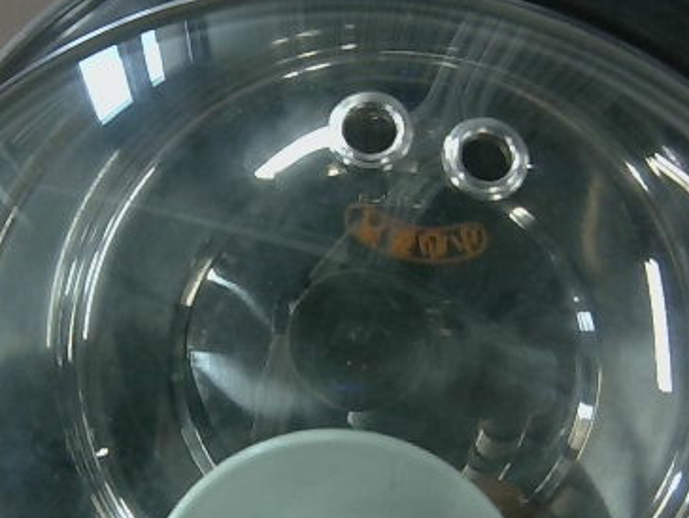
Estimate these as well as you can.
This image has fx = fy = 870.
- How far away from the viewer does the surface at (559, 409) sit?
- Somewhere near 10.0in.
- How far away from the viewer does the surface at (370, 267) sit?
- Somewhere near 10.2in.
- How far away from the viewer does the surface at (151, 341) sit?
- Somewhere near 10.6in.
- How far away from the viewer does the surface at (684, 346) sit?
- Somewhere near 9.1in.
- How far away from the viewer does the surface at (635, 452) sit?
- Somewhere near 9.5in.
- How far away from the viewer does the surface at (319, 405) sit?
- Somewhere near 10.8in.
